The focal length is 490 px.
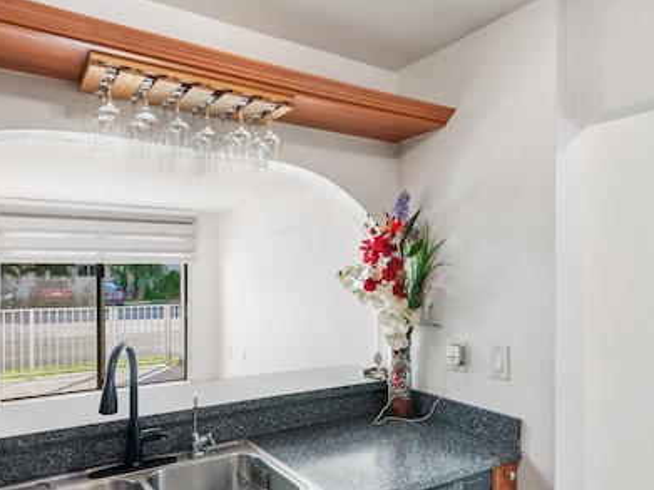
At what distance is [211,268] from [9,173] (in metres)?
2.93

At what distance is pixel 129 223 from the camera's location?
5.77 metres

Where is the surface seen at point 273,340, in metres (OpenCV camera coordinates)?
(-0.58, 1.02, 5.15)

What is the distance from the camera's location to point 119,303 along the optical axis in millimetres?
5749

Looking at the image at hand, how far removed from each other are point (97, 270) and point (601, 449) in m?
5.13

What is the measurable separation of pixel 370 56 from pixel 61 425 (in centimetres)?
181

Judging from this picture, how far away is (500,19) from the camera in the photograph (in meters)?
1.86

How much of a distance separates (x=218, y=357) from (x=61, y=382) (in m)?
2.00

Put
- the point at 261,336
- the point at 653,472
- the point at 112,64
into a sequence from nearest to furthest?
the point at 112,64 < the point at 653,472 < the point at 261,336

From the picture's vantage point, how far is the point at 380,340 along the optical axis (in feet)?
7.83

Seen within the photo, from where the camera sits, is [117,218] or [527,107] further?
[117,218]

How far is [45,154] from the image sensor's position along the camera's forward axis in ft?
11.1

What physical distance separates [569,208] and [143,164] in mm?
3011

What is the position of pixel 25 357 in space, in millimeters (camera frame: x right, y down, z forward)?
(-2983, 1113, 4696)

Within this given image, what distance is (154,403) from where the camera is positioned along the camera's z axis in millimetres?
1732

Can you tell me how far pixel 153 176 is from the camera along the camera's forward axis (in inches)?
164

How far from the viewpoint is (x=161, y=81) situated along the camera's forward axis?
1430mm

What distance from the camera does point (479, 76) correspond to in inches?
76.1

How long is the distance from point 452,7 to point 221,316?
5305 mm

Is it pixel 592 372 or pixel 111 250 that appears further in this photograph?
pixel 111 250

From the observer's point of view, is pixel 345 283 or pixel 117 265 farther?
pixel 117 265

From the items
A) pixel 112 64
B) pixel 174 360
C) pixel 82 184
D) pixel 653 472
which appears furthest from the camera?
pixel 174 360

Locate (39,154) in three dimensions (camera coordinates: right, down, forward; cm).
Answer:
(-198, -61, 339)
